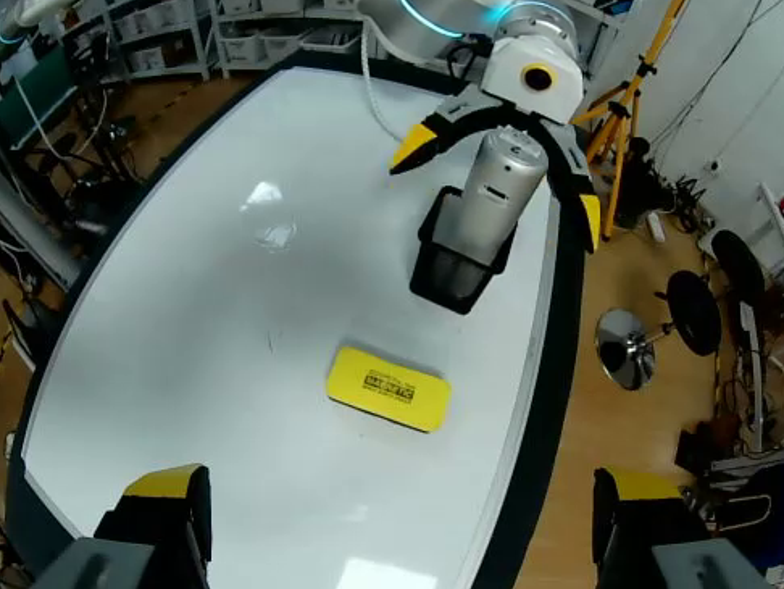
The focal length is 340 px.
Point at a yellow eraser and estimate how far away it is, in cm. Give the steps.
Pixel: (410, 397)
Endpoints: (331, 370), (445, 409)
Span in the image = sqrt((445 - 331)**2 + (409 - 370)**2) = 120 px
Actual span ~ 10.9 cm
Depth = focal length * actual span / span in the image = 340 * 10.9 / 120 = 30.9 cm
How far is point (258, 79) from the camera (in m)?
0.525
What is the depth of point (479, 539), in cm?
27.9
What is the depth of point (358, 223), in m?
0.399
